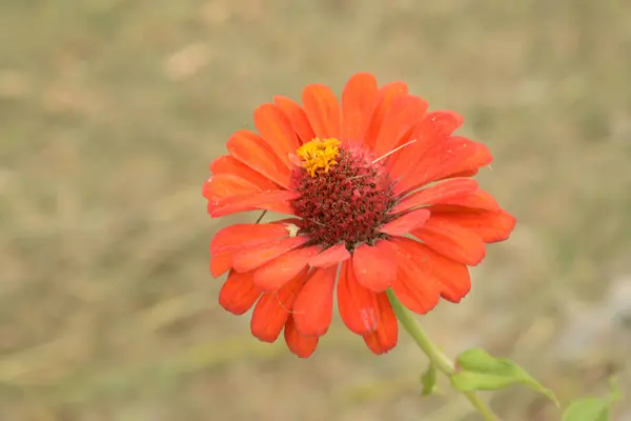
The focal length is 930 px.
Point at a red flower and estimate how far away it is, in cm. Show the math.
Location: (350, 212)
Edges: (211, 262), (491, 159)
Size in pixels = sqrt((491 - 211)^2 + (262 - 159)^2) = 298 px
True size ≈ 6.1 cm
Depth = focal length * true size / size in pixels = 930 * 6.1 / 298 = 19.0 cm
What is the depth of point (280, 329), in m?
0.177
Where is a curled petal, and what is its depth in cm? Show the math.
Location: (253, 203)
Edges: (208, 207), (299, 196)
Size in pixels = sqrt((299 - 208)^2 + (207 - 196)^2) = 92 px
True size ≈ 1.8 cm
Depth = focal length * true size / size in pixels = 930 * 1.8 / 92 = 18.2 cm
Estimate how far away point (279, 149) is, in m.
0.201
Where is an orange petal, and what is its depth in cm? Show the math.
Location: (445, 162)
Edges: (394, 185), (484, 145)
Size in pixels = sqrt((484 - 394)^2 + (185 - 145)^2) = 98 px
True size ≈ 2.0 cm
Depth = focal length * true size / size in pixels = 930 * 2.0 / 98 = 19.0 cm
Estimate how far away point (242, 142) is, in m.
0.198
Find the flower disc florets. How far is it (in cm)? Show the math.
Location: (341, 194)
Edges: (314, 139), (364, 242)
Size in pixels = sqrt((364 - 314)^2 + (242 - 139)^2) = 114 px
True size ≈ 2.4 cm
Depth = focal length * true size / size in pixels = 930 * 2.4 / 114 = 19.6 cm
